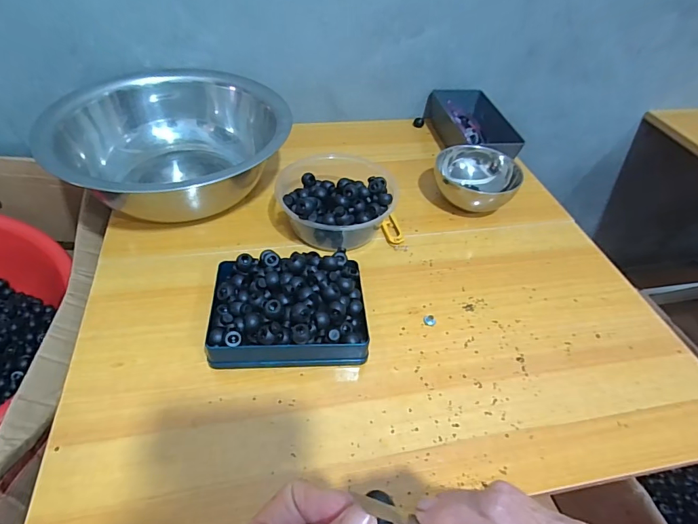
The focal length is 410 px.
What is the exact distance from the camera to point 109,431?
324 millimetres

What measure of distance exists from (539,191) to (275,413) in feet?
1.610

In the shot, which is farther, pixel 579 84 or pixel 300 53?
pixel 579 84

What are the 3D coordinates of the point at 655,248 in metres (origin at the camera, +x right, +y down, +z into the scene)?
(0.860, -0.039, 1.198)

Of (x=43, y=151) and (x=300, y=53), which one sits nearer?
(x=43, y=151)

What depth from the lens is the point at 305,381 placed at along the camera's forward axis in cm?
37.4

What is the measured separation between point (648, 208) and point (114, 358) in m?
1.221

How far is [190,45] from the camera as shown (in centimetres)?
57.9

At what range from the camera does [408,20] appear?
615 mm

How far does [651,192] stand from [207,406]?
44.79 inches

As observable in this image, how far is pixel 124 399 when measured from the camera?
0.346m

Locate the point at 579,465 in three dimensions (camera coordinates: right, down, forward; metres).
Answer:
(0.187, 0.166, 0.344)

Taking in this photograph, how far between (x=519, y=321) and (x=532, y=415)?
10.4 centimetres

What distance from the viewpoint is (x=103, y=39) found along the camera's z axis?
0.547 metres

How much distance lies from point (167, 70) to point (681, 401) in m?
0.716

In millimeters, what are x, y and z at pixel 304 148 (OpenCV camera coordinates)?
(-71, -177, 646)

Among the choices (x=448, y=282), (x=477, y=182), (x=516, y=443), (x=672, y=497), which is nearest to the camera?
(x=516, y=443)

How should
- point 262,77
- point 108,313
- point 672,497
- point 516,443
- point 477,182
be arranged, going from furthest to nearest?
point 672,497
point 262,77
point 477,182
point 108,313
point 516,443

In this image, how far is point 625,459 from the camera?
346 mm

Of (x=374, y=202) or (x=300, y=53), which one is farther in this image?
(x=300, y=53)

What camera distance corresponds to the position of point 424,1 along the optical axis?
23.57 inches

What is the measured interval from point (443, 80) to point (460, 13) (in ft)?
0.323

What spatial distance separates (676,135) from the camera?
79.5 cm
